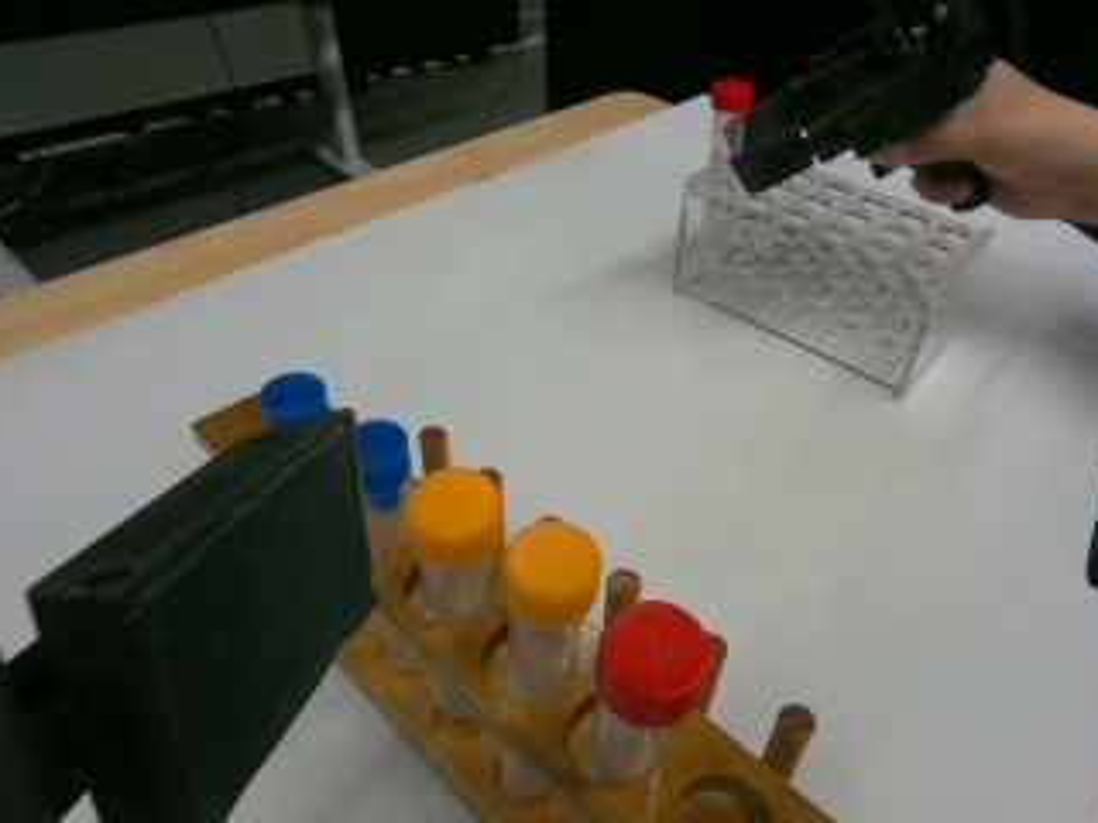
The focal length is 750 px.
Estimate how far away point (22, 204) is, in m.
1.601
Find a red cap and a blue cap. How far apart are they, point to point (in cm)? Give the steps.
Red cap: at (650, 666), depth ≈ 13.3 cm
Blue cap: at (382, 437), depth ≈ 18.4 cm
Difference in the image plane ≈ 7.8 cm
Depth difference = 18.4 - 13.3 = 5.1 cm
Distance = sqrt(difference in the image plane^2 + depth difference^2) = sqrt(7.8^2 + 5.1^2) = 9.3 cm
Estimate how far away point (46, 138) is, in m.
1.743
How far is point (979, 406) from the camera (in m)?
0.404
